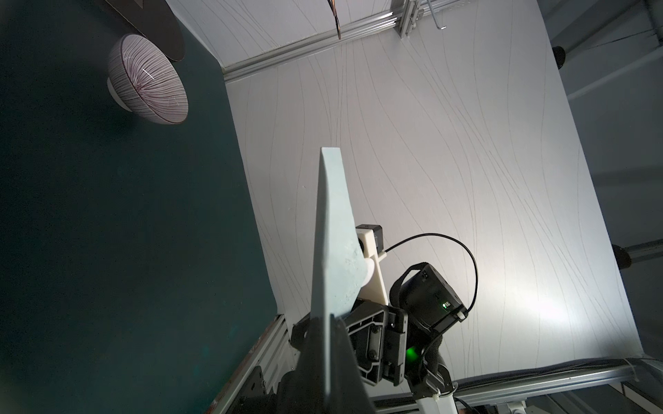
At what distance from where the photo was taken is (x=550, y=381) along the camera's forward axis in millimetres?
592

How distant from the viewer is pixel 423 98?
672 mm

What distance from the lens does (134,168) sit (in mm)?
319

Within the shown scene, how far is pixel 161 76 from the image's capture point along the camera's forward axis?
359 millimetres

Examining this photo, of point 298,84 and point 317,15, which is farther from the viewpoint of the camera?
point 298,84

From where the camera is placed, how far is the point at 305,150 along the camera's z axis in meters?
0.702

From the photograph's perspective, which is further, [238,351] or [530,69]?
[530,69]

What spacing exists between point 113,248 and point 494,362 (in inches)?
33.69

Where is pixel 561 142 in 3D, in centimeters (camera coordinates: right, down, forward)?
(63.7, -14.7, 62.9)

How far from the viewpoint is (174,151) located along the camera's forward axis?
1.334 feet

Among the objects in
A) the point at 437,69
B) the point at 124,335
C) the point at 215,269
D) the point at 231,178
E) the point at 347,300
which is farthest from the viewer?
the point at 437,69

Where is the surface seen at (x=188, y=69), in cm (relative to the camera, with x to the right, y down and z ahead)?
(-30.9, -27.0, 51.0)

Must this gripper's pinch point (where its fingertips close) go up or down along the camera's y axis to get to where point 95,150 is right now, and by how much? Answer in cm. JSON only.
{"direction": "up", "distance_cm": 10.5}

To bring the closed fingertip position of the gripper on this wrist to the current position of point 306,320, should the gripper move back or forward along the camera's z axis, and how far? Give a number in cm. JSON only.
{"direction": "forward", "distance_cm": 15.5}

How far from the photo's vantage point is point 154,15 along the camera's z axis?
41.1 cm

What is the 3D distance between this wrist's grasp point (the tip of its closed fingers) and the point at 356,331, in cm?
14.5

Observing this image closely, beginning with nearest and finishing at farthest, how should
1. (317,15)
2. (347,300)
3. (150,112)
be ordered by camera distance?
(347,300) → (150,112) → (317,15)

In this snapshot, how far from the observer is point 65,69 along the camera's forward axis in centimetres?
26.3

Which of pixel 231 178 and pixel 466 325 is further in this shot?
pixel 466 325

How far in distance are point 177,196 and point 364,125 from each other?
50.9 centimetres

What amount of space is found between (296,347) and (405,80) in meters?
0.696

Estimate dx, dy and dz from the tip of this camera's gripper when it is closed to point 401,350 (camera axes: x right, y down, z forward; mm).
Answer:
(72, 89, 134)

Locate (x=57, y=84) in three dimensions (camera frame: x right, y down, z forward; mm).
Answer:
(-294, -118, 250)

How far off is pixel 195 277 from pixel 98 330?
149 mm

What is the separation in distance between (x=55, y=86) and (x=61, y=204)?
12.4cm

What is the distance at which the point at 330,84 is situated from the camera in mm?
704

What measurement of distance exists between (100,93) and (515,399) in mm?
1054
